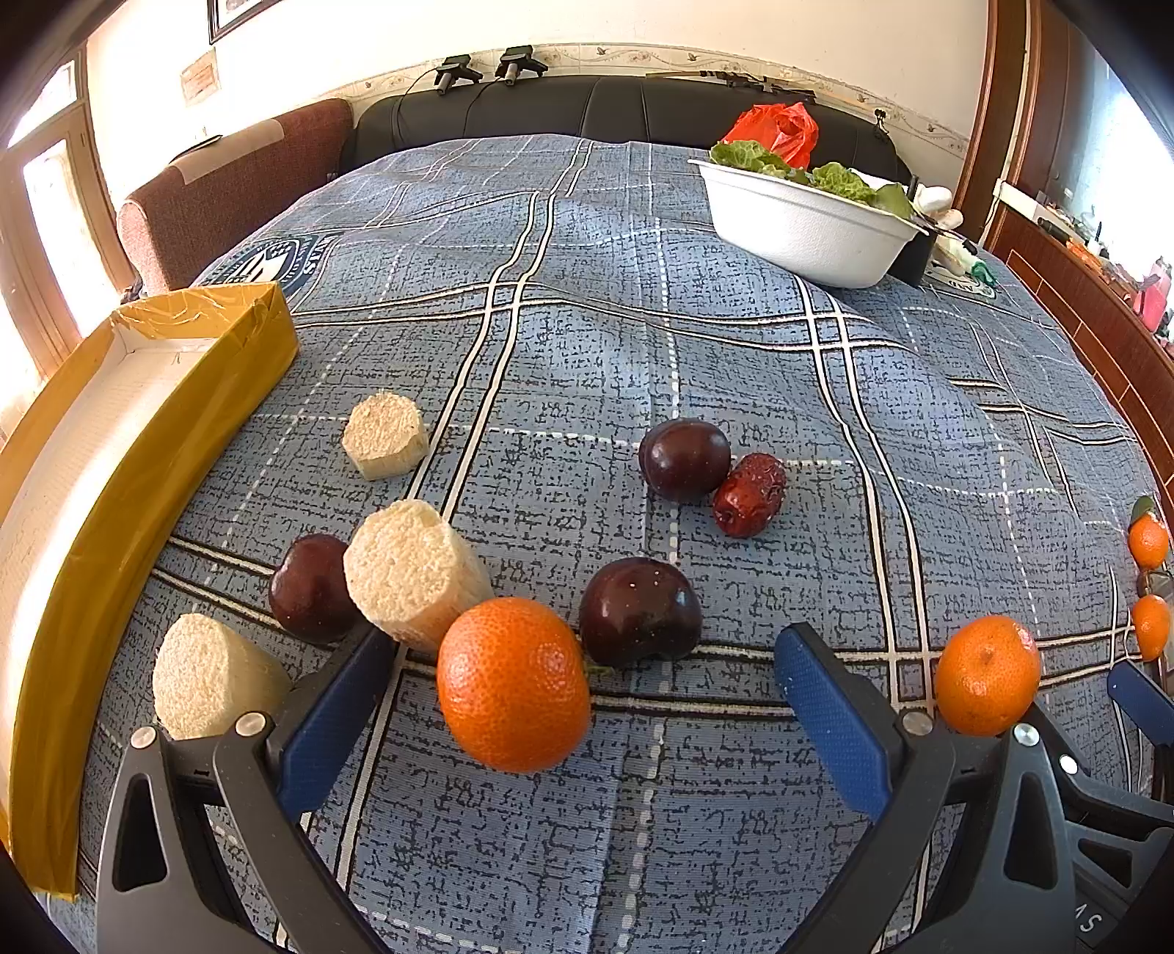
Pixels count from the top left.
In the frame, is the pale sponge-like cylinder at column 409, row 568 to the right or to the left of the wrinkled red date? Left
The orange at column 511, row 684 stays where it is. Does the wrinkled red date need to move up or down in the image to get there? Down
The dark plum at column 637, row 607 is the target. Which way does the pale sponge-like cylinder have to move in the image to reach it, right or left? Right
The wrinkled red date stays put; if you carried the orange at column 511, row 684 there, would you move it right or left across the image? Right
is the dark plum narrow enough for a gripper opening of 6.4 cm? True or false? True
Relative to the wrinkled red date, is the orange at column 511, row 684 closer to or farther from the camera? Closer
